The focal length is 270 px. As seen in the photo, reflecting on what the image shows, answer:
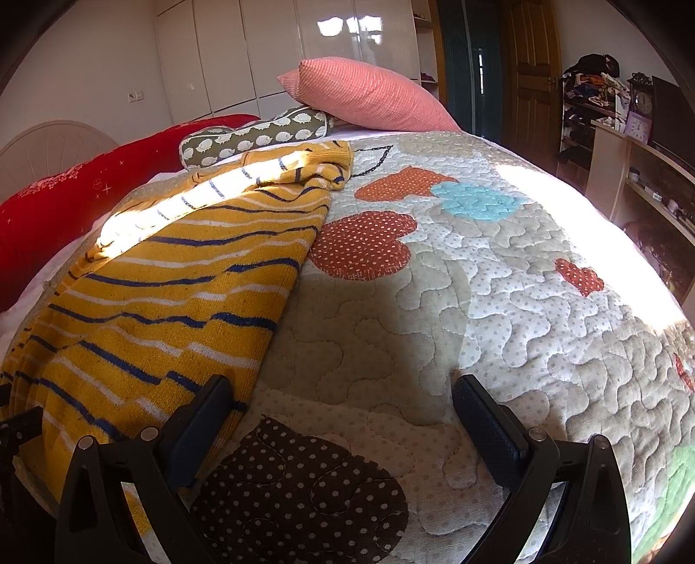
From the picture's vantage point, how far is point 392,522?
6.1 cm

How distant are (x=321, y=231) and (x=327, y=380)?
0.412ft

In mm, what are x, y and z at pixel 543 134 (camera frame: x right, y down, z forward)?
(1787, -1470, 1518)

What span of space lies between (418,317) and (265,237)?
4.69 inches

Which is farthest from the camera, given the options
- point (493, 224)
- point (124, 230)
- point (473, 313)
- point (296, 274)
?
point (124, 230)

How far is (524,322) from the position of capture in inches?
4.51

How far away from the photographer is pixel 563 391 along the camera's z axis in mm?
81

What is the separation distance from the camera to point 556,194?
0.722 feet

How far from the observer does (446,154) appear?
31.4 cm

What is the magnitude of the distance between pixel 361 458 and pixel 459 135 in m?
0.620

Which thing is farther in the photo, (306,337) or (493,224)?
(493,224)

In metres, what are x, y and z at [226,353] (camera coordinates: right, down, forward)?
(-0.054, 0.025, 0.115)

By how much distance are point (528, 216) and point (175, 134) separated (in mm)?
997

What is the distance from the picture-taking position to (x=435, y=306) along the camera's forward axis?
133mm

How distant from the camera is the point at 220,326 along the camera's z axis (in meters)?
0.126

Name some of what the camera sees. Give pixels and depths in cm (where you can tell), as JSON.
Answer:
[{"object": "wooden door", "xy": [530, 74]}, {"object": "quilted bedspread", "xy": [500, 304], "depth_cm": 12.6}, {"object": "pink pillow", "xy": [369, 96], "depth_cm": 44.1}]

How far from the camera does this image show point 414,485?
0.229ft

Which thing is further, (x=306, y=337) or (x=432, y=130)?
(x=432, y=130)
